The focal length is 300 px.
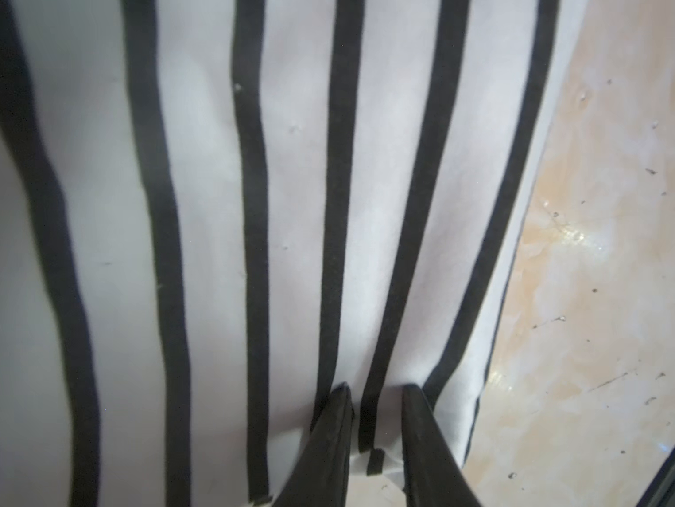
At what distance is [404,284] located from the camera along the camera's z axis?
8.8 cm

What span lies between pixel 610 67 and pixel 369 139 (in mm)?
98

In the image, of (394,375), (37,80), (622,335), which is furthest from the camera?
(622,335)

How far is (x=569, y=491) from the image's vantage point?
5.82 inches

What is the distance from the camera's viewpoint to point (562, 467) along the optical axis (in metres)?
0.141

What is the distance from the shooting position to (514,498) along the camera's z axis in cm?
13.9

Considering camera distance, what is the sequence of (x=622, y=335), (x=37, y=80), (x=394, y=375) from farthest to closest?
(x=622, y=335), (x=394, y=375), (x=37, y=80)

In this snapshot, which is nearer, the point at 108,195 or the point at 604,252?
the point at 108,195

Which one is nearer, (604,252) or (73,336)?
(73,336)

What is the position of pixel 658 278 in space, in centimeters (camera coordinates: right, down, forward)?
(15.0, 1.1, 12.2)

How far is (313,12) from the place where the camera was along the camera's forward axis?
57 mm

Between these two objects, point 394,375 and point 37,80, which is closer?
point 37,80

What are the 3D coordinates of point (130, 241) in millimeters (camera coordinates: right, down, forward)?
(-44, -3, 70)

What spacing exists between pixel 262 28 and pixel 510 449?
17.1 centimetres

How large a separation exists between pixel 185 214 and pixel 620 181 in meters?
0.151

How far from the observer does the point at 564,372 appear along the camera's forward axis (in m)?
0.124

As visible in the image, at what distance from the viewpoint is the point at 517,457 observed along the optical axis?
13.2 cm

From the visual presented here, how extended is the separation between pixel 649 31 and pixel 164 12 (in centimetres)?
15.0

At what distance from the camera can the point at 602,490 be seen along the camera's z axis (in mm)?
155

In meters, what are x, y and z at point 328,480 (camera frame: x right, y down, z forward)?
(-0.001, 0.043, 0.063)

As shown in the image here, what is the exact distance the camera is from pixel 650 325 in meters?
0.129

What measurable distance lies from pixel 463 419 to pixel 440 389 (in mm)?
17

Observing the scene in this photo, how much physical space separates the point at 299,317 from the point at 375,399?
0.038 meters
